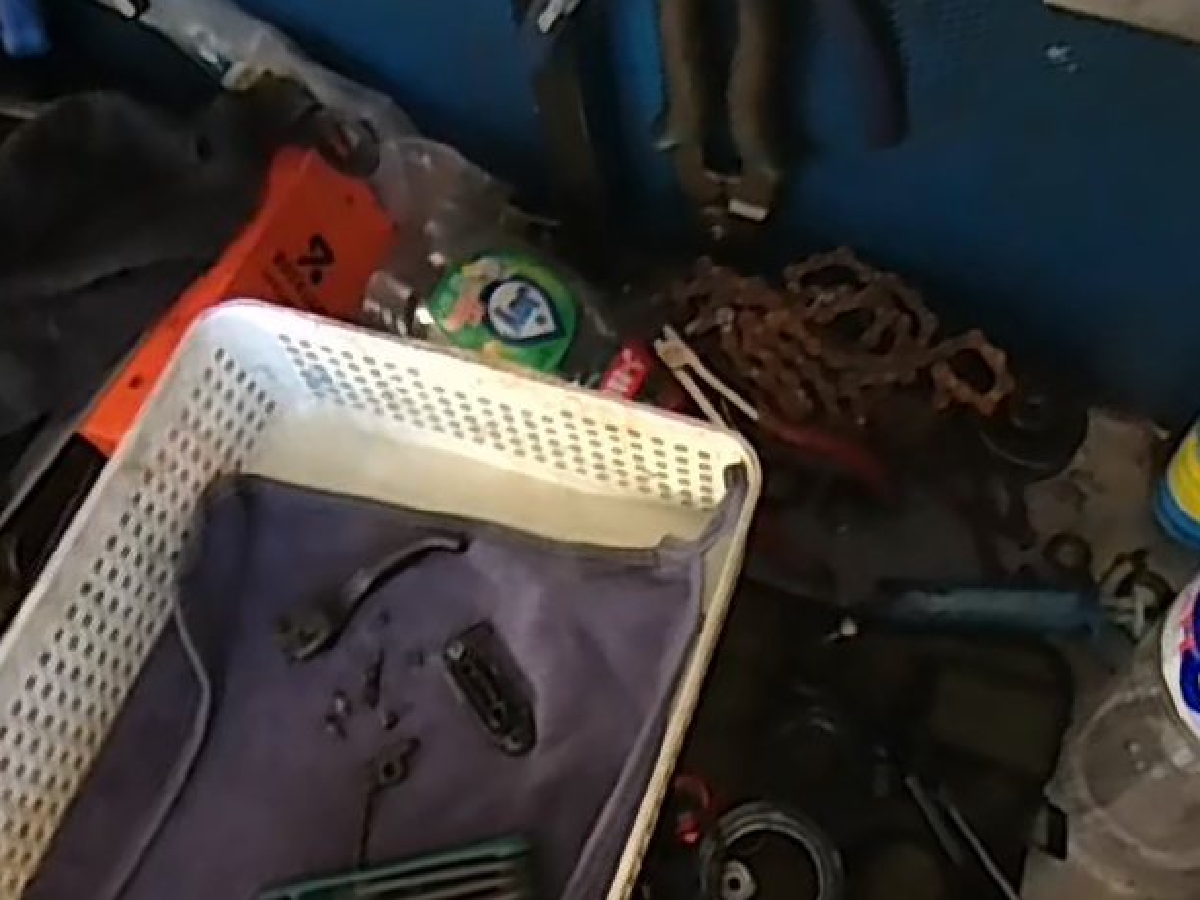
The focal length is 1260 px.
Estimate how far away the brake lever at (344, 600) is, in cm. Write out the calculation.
Edge pixels: (279, 644), (466, 538)
Physical size ≈ 9.2 cm
Size in pixels = √((466 - 279)² + (644 - 538)²) = 215 px
Depth = focal length · physical size / size in pixels = 1260 · 9.2 / 215 = 53.9 cm
